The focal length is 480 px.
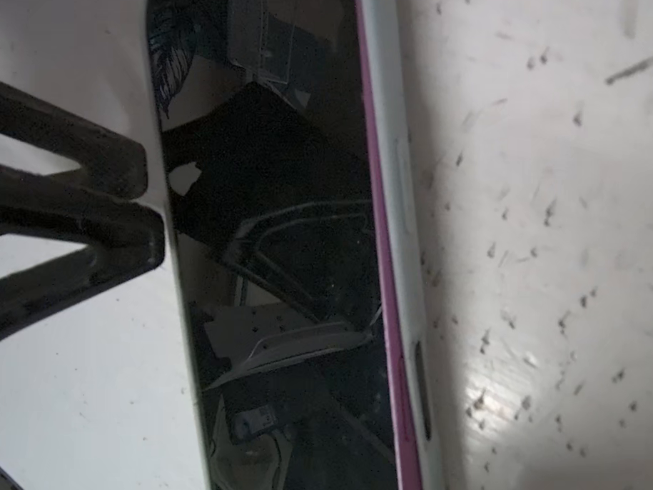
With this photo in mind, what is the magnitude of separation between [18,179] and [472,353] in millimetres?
97

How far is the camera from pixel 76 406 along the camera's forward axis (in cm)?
19.9

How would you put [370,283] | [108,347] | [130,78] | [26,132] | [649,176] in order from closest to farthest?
[649,176], [370,283], [26,132], [130,78], [108,347]

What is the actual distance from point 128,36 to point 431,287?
0.372ft

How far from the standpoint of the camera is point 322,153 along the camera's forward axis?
0.340 ft

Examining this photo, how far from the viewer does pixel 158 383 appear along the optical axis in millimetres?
168

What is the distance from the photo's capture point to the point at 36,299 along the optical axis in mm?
126

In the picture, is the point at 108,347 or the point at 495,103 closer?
the point at 495,103

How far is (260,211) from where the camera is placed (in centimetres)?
11.7

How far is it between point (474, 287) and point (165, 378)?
110 millimetres

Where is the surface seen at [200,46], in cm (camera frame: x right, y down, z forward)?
(-2.7, -4.2, 12.6)

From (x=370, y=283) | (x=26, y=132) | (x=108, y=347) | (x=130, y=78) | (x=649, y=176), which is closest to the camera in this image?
(x=649, y=176)

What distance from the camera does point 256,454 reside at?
0.122 meters

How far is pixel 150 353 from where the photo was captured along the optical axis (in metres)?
0.169

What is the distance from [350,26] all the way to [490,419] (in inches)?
3.16

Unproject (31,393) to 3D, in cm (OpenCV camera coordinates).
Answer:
(-11.3, 5.7, 21.8)

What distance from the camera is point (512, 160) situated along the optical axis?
0.300 ft

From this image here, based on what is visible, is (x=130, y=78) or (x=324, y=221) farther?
(x=130, y=78)

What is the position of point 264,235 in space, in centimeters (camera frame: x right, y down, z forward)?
(-1.3, -0.1, 11.7)

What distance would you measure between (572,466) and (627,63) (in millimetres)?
74

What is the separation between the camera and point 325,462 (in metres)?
0.108

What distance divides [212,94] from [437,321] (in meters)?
0.072
